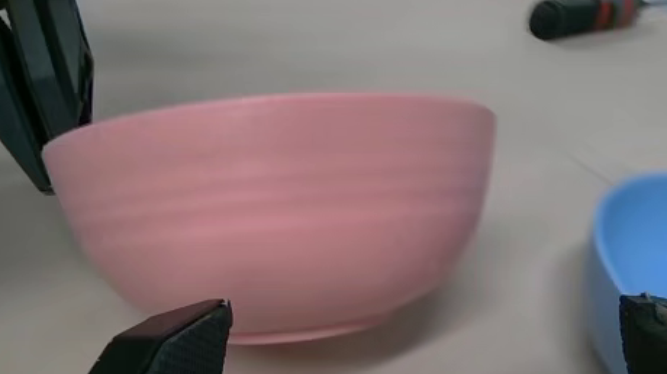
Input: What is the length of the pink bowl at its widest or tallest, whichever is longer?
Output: roughly 119 mm
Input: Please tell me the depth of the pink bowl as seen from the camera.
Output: roughly 140 mm
